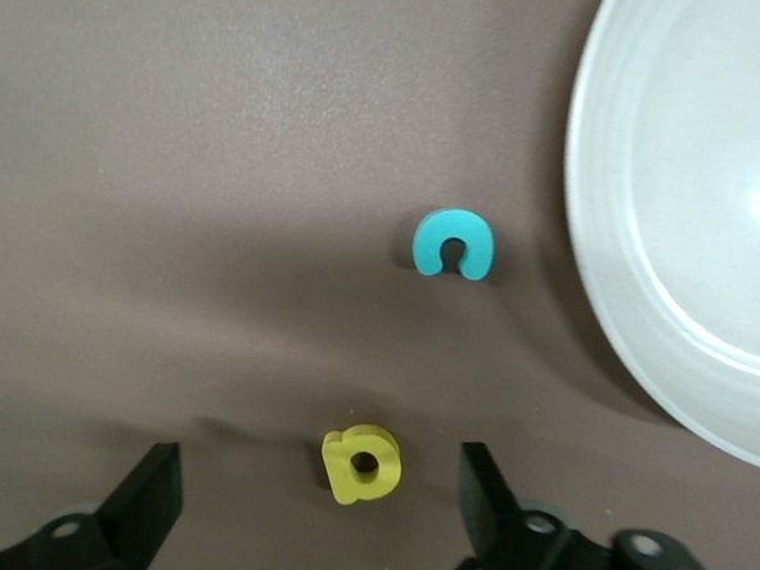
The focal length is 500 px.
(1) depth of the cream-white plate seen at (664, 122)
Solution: 15.1 centimetres
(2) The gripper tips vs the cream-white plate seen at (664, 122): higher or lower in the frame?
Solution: Lower
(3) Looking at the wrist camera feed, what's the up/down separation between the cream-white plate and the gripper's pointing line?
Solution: Up 10.7 centimetres
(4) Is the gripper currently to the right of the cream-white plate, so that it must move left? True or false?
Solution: False
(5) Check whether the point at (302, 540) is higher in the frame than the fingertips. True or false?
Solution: False
